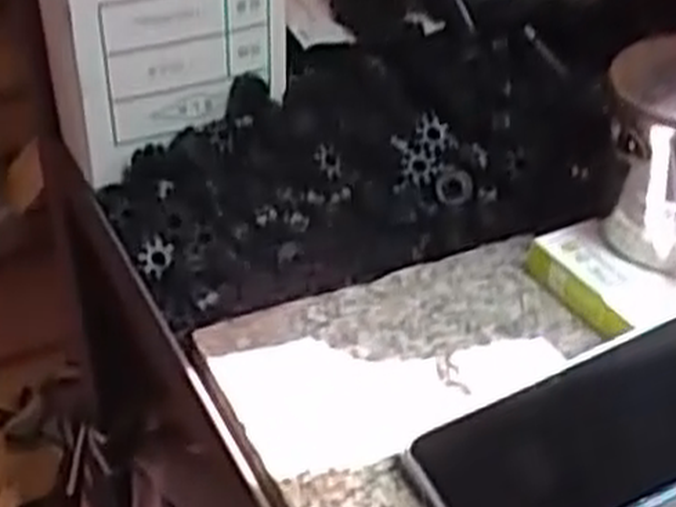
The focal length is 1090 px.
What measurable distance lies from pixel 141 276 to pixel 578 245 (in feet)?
0.687

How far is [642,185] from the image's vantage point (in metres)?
0.477

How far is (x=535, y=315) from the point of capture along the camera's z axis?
19.32 inches

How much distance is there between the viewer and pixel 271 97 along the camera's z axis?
599 millimetres

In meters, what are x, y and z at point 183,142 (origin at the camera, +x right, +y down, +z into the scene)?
(-0.082, -0.058, 0.577)

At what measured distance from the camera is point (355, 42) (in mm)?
598

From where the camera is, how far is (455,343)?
18.63 inches

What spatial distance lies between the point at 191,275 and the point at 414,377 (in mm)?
129

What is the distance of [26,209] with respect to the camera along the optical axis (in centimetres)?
114.3

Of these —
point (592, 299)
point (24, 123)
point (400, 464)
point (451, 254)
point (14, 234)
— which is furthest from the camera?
point (14, 234)

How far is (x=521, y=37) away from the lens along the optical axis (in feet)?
1.992

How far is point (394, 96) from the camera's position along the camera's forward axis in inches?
23.93

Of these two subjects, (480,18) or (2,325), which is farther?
(2,325)

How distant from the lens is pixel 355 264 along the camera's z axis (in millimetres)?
535

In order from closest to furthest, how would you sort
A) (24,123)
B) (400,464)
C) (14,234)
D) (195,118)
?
(400,464) < (195,118) < (24,123) < (14,234)

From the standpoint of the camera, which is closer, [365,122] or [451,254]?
[451,254]

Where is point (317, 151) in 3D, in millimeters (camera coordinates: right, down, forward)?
(-11, -53, 567)

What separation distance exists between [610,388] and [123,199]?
0.283 metres

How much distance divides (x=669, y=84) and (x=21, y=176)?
807 mm

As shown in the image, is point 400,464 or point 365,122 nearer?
point 400,464

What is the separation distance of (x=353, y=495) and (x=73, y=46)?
0.281 meters

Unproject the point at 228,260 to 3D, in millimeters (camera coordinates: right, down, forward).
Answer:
(-54, 3, 542)

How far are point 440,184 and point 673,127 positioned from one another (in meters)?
0.146
